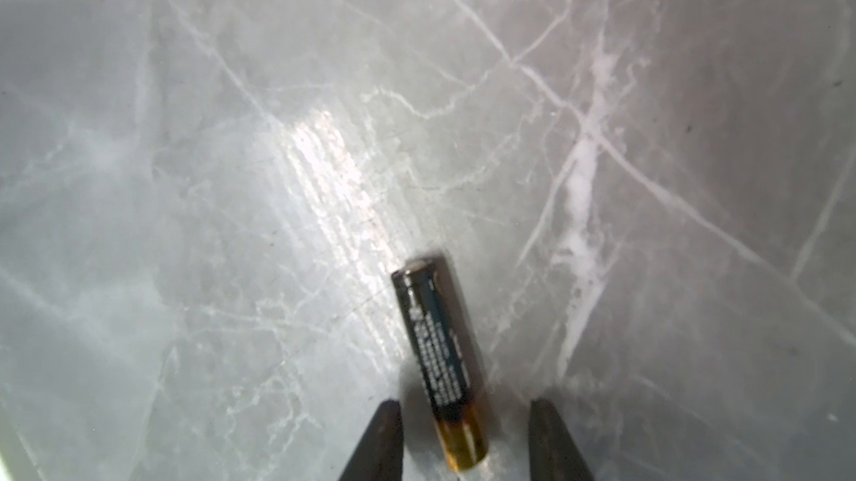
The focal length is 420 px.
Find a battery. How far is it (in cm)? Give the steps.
Pixel: (418, 287)
Edge pixels: (412, 262), (469, 467)
Span in the image = √((469 − 412)² + (467 − 262)²) = 213 px
Physical span ≈ 4.5 cm
Depth = focal length × physical span / span in the image = 420 × 4.5 / 213 = 8.9 cm
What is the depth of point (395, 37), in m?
0.094
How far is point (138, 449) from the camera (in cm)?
11.2
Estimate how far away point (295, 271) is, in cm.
10.2
